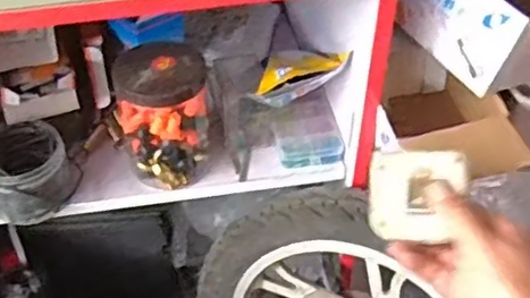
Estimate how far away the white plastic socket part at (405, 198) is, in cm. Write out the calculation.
Opposite edges: (368, 192), (467, 192)
True size ≈ 7.0 cm
Size in pixels = 467 - 368 = 99 px
Focal length ≈ 700 px
Depth = focal length · true size / size in pixels = 700 · 7.0 / 99 = 49.5 cm
